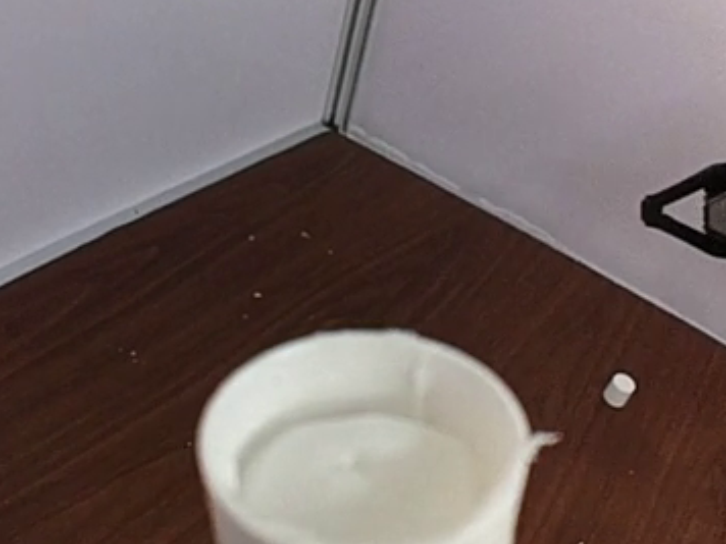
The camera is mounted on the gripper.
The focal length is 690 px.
Query: What's the range from the camera to pixel (386, 182)?
Result: 33 inches, roughly.
Query: Please tell me the depth of pixel (166, 219) as seen from the camera.
Result: About 27 inches from the camera.
Query: Estimate, in the real 3D scene, the distance from pixel (514, 125) to pixel (386, 182).
Result: Close to 7 inches.
Query: Work out how far pixel (535, 27) is from the camera's viewpoint.
Result: Around 30 inches.
Query: Estimate the camera's range to pixel (641, 176).
Result: Roughly 30 inches.
Query: Nearer to camera: pixel (514, 125), or pixel (160, 45)?
Result: Pixel (160, 45) is nearer the lens.
